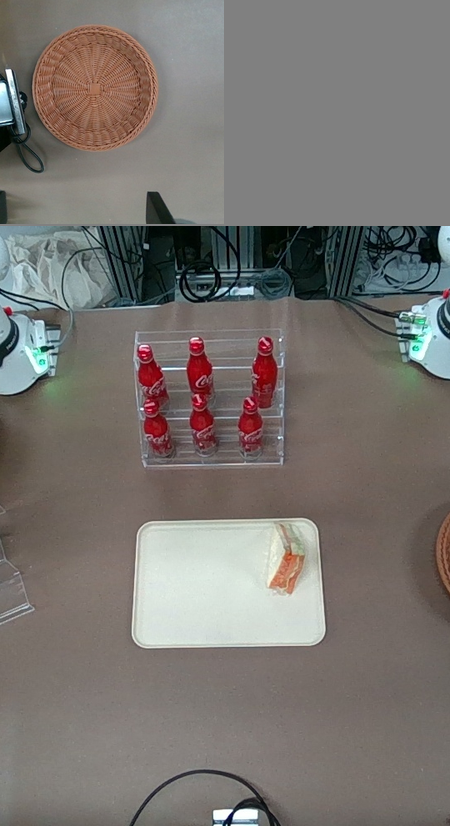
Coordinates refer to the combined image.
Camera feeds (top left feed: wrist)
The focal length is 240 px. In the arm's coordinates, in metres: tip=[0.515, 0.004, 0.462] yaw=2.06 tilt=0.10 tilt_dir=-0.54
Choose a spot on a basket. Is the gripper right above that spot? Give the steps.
Basket: at (94, 88)
Spot straight below the gripper: (105, 101)
Offset right in the image ≈ -0.025 m
Offset up in the image ≈ 0.034 m
Image right, in the arm's axes = (cos(yaw), sin(yaw)) = (cos(2.06), sin(2.06)) = (-0.470, 0.883)
Image up, in the arm's axes = (-sin(yaw), cos(yaw)) = (-0.883, -0.470)
Move = offset right × image right + offset up × image up = -0.025 × (-0.470, 0.883) + 0.034 × (-0.883, -0.470) = (-0.018, -0.038) m
Target = tip + move = (0.515, 0.004) + (-0.018, -0.038) = (0.497, -0.034) m
Length of the move = √((-0.018)² + (-0.038)²) = 0.042 m
Lined up (within 0.02 m)? 0.042 ≥ 0.02, so no
